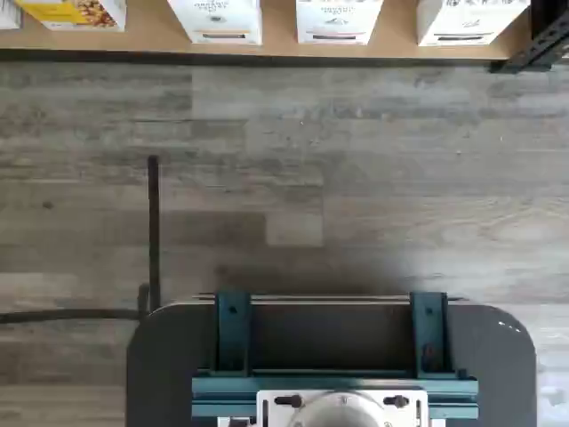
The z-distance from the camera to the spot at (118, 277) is 99.6 cm.
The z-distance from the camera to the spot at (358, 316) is 66.1 cm.
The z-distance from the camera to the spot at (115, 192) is 99.9 cm.
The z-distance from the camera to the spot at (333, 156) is 98.9 cm.
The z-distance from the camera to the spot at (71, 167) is 100.2 cm.
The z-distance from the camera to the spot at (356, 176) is 98.7 cm.
